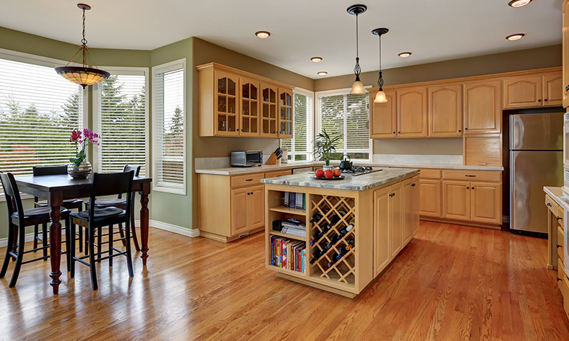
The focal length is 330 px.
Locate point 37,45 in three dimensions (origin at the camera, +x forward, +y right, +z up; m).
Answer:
(4.02, -3.09, 1.56)

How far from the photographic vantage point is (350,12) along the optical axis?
133 inches

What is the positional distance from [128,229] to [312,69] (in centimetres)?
431

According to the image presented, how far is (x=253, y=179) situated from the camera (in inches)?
172

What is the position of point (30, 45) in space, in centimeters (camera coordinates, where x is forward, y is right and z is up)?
(396, -313, 155)

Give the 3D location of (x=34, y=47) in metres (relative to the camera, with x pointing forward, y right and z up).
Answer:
(3.99, -3.11, 1.53)

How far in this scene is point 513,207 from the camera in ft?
14.7

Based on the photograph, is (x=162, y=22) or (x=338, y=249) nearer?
(x=338, y=249)

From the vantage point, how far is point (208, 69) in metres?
4.18

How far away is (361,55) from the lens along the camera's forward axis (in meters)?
5.06

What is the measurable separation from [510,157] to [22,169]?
20.6 ft

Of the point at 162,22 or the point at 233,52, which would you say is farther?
the point at 233,52

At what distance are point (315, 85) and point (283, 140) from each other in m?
1.48

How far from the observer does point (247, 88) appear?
468 centimetres

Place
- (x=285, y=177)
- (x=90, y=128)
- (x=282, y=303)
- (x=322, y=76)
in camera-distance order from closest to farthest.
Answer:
(x=282, y=303)
(x=285, y=177)
(x=90, y=128)
(x=322, y=76)

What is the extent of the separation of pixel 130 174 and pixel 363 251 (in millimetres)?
2094

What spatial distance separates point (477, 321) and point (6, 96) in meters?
5.20

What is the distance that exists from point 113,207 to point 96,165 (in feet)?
5.28

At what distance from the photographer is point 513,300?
256 cm

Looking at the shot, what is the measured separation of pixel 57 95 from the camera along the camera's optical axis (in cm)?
423

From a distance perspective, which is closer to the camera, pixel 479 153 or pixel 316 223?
pixel 316 223

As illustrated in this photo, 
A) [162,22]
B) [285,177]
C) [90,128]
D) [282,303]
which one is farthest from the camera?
[90,128]

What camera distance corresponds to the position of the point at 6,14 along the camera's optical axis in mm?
3352
